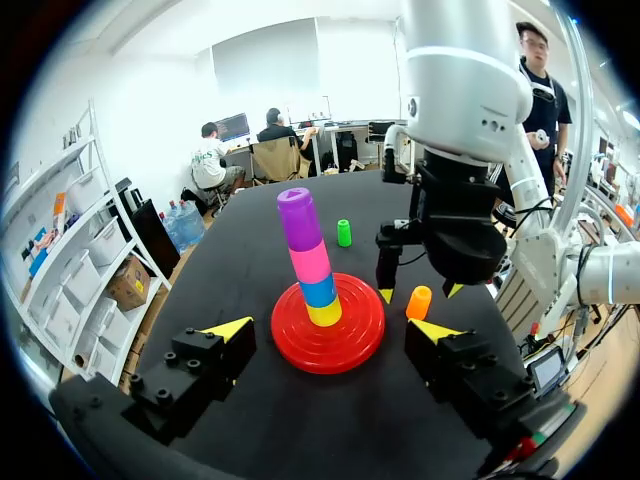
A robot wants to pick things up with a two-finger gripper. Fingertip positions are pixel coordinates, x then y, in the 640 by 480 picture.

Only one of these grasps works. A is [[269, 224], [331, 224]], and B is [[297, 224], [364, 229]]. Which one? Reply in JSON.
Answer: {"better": "A", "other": "finger_hits_object"}

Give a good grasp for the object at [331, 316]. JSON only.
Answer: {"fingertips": [[272, 231], [328, 219]]}

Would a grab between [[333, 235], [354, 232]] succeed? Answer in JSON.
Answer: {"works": true}

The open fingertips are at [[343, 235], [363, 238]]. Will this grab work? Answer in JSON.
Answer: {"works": false, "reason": "finger_hits_object"}

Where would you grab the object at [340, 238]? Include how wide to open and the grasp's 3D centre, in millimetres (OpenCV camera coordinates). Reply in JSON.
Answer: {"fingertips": [[333, 236], [355, 234]], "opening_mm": 46, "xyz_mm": [31, -19, 443]}

